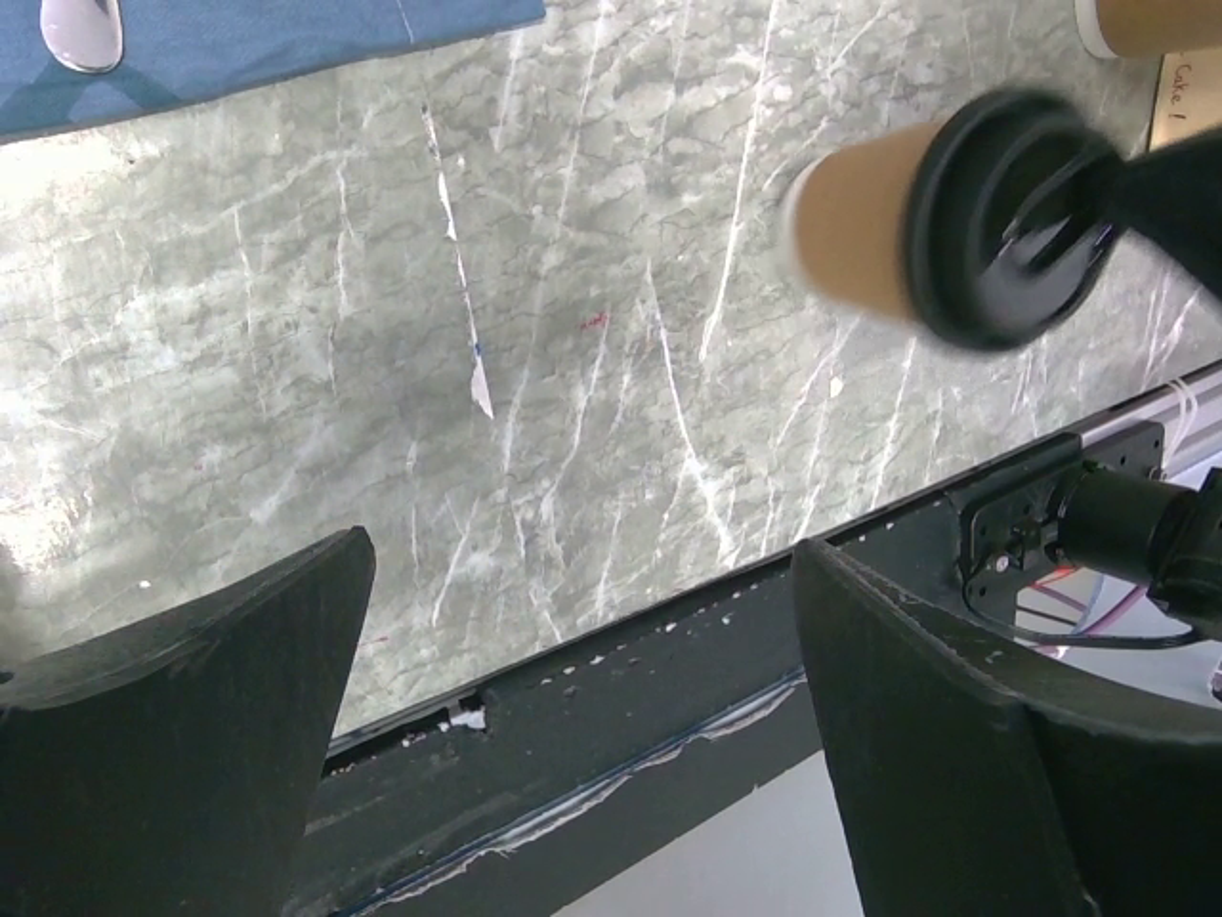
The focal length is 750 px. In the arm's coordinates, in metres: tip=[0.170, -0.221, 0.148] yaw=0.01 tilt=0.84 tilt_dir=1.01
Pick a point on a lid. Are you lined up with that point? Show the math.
Lid: pixel (1007, 234)
Spot straight below the gripper: (394, 441)
Gap right in the picture ≈ 0.169 m
Gap up in the picture ≈ 0.072 m
Picture right, in the arm's axes = (cos(yaw), sin(yaw)) = (cos(0.01), sin(0.01)) = (1.000, 0.010)
Picture up, in the arm's axes = (-sin(yaw), cos(yaw)) = (-0.010, 1.000)
Move = gap right × picture right + gap up × picture up = 0.169 × (1.000, 0.010) + 0.072 × (-0.010, 1.000) = (0.168, 0.074) m
New position = tip + move = (0.170, -0.221) + (0.168, 0.074) = (0.338, -0.147) m
Distance to move = √(0.168² + 0.074²) = 0.184 m
Lined up (within 0.02 m)? 0.184 ≥ 0.02, so no
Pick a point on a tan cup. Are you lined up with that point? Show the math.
Tan cup: pixel (1117, 39)
Spot straight below the gripper: (394, 441)
Gap right in the picture ≈ 0.375 m
Gap up in the picture ≈ 0.187 m
Picture right, in the arm's axes = (cos(yaw), sin(yaw)) = (cos(0.01), sin(0.01)) = (1.000, 0.010)
Picture up, in the arm's axes = (-sin(yaw), cos(yaw)) = (-0.010, 1.000)
Move = gap right × picture right + gap up × picture up = 0.375 × (1.000, 0.010) + 0.187 × (-0.010, 1.000) = (0.373, 0.191) m
New position = tip + move = (0.170, -0.221) + (0.373, 0.191) = (0.543, -0.030) m
Distance to move = √(0.373² + 0.191²) = 0.419 m
Lined up (within 0.02 m)? 0.419 ≥ 0.02, so no
